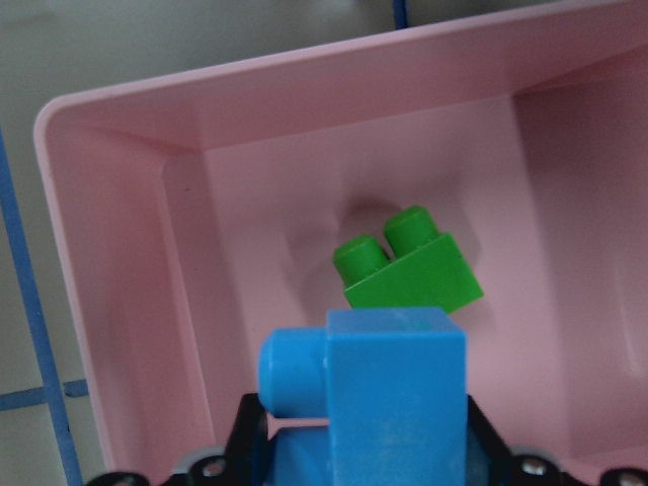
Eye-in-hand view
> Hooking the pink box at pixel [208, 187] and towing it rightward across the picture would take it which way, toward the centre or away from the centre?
Toward the centre.
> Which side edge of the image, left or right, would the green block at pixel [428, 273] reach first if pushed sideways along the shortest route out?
Right.
